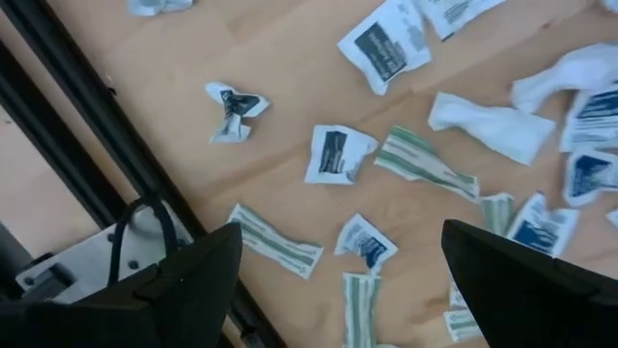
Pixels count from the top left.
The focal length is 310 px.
From the green wrapper at column 425, row 167, is the gripper toward the left or right edge of the image?
left

Does the square white packet at column 337, row 156 sit farther than 30 mm from the gripper's aim axis? Reply YES or NO.
NO

